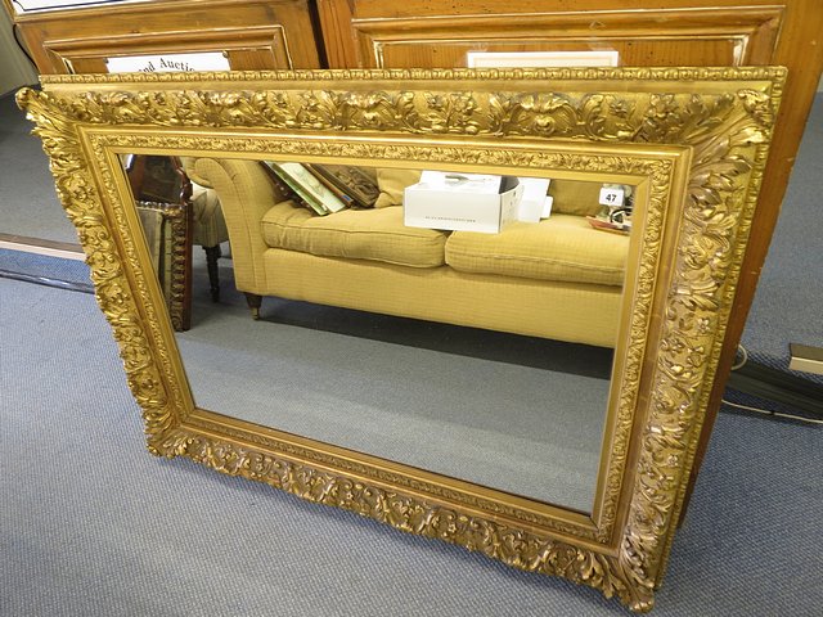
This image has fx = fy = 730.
Guess how far the mirror glass is from the lens.
1) 1.3 m 2) 2.3 m 3) 0.7 m
Answer: 1) 1.3 m
